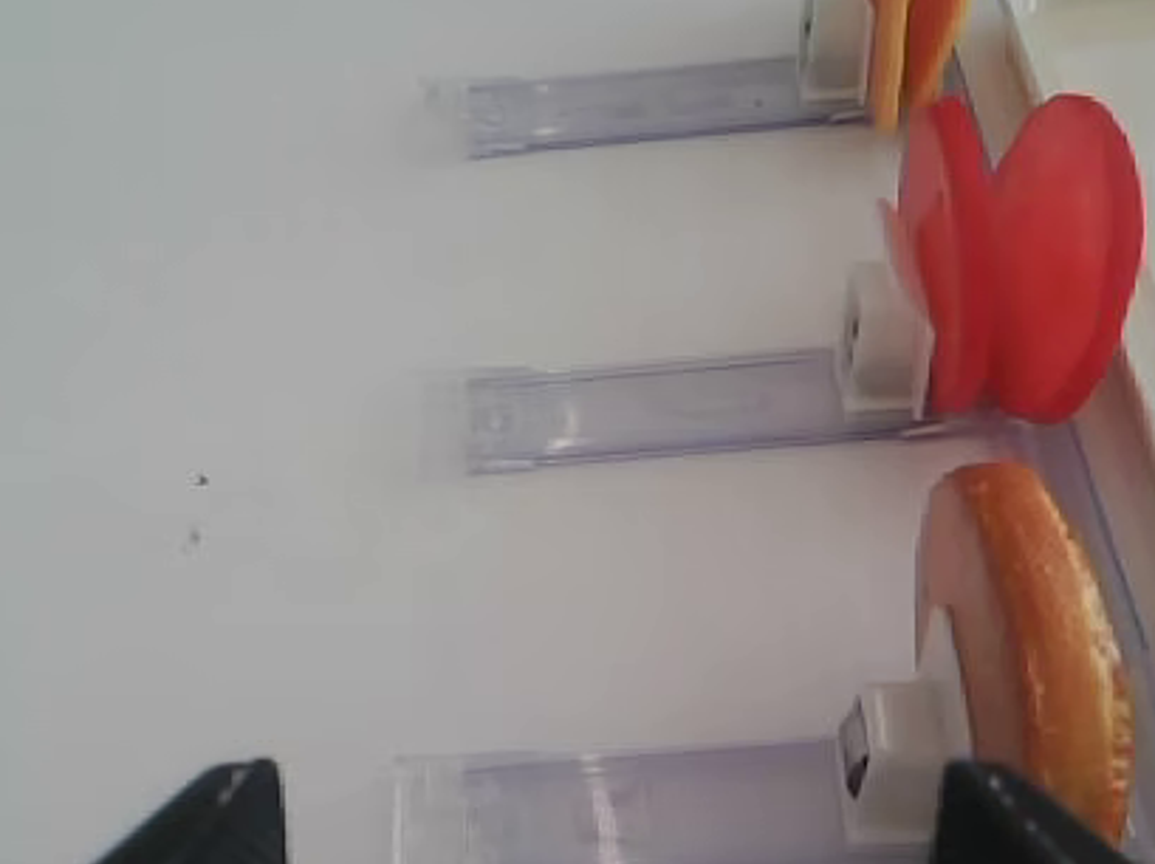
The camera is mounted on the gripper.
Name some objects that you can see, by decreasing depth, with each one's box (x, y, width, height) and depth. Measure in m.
clear plastic rail: [435, 56, 429, 102], 0.487 m
clear plastic rail: [466, 347, 497, 127], 0.405 m
red toy tomato slice: [884, 99, 116, 316], 0.340 m
red toy tomato slice: [991, 96, 153, 328], 0.337 m
brown toy sausage: [915, 463, 220, 381], 0.238 m

